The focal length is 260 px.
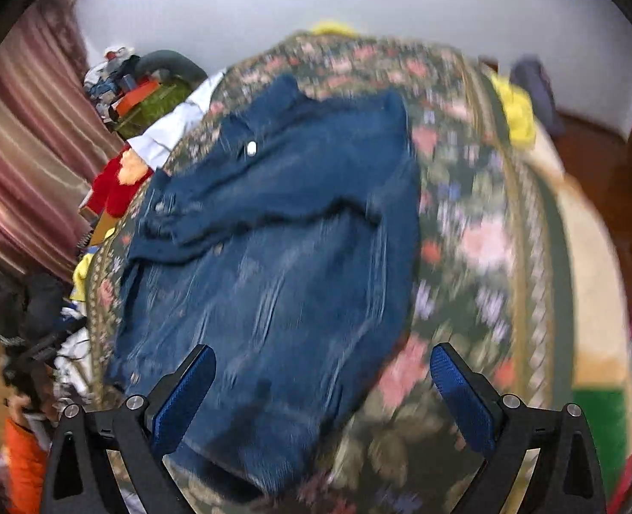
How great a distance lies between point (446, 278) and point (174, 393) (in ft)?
0.668

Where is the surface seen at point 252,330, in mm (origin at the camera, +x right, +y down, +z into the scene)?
(-49, 56, 195)

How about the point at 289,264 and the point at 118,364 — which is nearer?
the point at 289,264

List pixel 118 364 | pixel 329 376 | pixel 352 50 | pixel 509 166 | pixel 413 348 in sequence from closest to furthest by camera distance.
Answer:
pixel 329 376, pixel 413 348, pixel 509 166, pixel 118 364, pixel 352 50

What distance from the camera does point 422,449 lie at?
0.120 metres

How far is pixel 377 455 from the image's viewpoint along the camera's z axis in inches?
4.94

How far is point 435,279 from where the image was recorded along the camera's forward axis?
0.201 meters

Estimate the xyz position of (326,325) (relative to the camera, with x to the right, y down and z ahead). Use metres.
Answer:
(0.007, 0.047, 0.175)

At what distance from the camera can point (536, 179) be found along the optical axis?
197 mm

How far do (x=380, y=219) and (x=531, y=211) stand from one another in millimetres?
155

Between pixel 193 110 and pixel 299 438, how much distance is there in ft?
2.843

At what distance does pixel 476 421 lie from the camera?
6.0 cm

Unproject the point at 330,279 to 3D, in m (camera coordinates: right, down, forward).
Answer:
(0.011, 0.017, 0.202)

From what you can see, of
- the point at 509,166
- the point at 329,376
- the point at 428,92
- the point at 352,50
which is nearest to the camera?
the point at 329,376

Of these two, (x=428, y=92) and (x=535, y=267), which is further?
(x=428, y=92)

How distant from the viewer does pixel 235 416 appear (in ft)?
0.427

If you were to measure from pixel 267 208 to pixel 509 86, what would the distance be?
0.506 meters

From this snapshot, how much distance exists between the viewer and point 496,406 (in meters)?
0.057

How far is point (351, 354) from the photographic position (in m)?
0.153

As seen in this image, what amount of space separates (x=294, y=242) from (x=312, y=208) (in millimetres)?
38

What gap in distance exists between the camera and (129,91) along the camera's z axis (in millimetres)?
1017

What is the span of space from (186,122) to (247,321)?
0.706m

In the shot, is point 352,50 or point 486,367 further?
point 352,50
